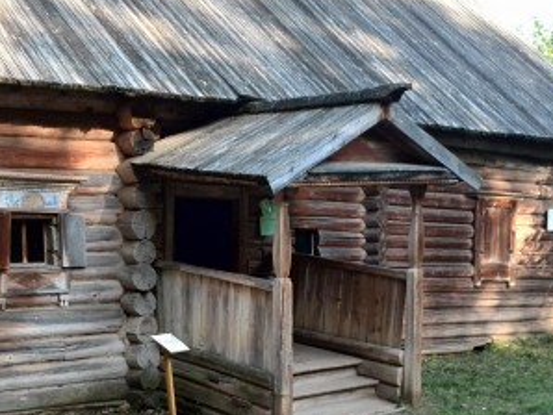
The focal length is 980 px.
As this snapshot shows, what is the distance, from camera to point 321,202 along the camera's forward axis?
41.5 feet

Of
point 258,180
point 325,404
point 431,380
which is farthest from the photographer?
point 431,380

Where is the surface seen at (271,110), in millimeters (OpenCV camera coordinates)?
(-53, -1004, 10252)

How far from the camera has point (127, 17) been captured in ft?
36.6

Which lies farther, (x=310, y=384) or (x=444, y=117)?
(x=444, y=117)

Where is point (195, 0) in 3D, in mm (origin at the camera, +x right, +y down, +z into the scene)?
(-1034, -2622, 12622)

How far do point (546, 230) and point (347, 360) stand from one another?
629 centimetres

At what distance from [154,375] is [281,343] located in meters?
1.96

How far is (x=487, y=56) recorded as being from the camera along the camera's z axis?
53.3 ft

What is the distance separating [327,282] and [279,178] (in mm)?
3619

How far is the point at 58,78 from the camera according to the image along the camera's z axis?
917cm

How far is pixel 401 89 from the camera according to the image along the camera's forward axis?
8.92m

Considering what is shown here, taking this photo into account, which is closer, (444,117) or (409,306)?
(409,306)

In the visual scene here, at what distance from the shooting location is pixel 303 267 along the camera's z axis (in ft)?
38.6

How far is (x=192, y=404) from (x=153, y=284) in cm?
133

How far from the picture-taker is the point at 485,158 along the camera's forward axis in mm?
14599

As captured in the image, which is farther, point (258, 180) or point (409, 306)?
point (409, 306)

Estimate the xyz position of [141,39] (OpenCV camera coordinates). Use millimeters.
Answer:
(-1477, -1832, 10799)

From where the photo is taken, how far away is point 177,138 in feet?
33.7

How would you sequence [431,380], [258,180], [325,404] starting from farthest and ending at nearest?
[431,380] > [325,404] > [258,180]

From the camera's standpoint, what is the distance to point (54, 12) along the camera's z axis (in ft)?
34.5

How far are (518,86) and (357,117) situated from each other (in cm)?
751

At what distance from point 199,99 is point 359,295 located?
2.85 m
